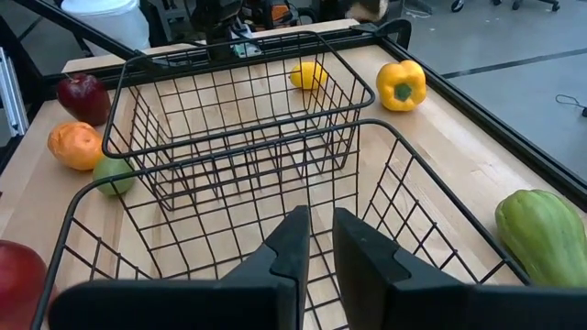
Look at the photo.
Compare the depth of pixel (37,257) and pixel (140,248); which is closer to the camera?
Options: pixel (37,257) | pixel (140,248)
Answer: pixel (37,257)
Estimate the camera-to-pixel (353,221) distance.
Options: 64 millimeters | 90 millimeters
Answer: 90 millimeters
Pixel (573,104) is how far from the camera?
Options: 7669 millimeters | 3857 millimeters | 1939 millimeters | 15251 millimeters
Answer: 1939 millimeters
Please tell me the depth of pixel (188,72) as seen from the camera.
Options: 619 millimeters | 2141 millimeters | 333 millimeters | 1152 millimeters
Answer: 619 millimeters
